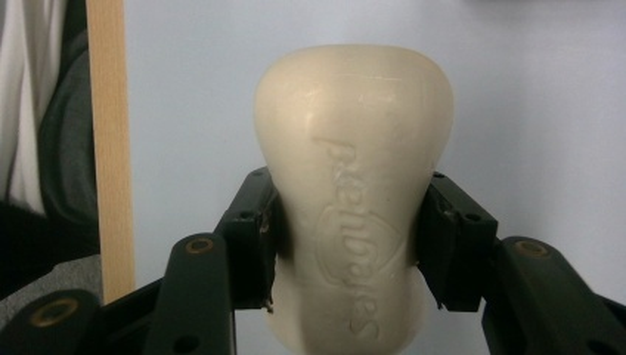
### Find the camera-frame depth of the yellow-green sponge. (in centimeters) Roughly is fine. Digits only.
not in this picture

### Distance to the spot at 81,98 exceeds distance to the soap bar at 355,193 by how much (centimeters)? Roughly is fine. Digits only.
14

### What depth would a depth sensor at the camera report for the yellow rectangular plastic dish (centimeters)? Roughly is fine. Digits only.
not in this picture

